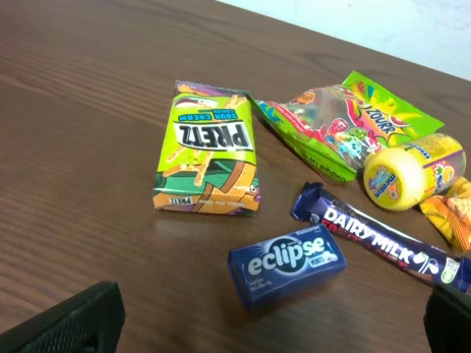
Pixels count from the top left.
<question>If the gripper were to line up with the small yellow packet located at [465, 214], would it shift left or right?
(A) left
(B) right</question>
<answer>B</answer>
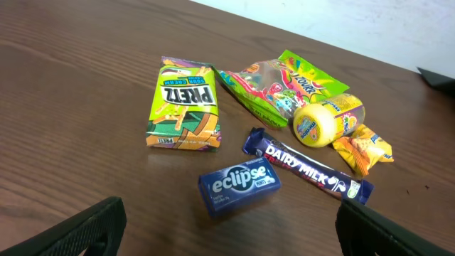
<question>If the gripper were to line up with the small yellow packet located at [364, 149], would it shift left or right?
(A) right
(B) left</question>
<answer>A</answer>
